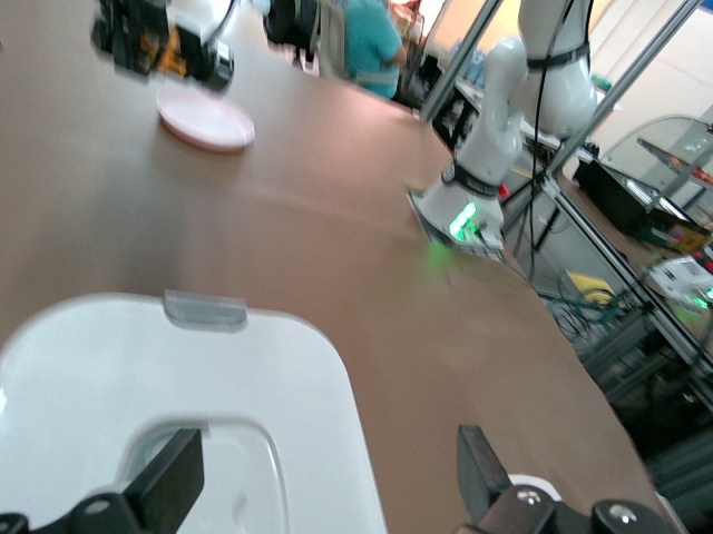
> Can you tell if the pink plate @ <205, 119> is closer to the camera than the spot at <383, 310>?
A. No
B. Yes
A
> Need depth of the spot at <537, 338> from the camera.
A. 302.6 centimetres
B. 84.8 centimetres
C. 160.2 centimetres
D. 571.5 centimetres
B
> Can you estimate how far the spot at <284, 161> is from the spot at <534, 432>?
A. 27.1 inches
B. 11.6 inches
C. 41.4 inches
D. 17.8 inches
A
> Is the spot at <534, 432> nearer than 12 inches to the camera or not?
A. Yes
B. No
B
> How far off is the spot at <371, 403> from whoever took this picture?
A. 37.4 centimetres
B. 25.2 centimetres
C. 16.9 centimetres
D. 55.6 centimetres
D
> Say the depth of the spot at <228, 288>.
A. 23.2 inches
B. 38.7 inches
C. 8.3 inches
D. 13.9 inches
A
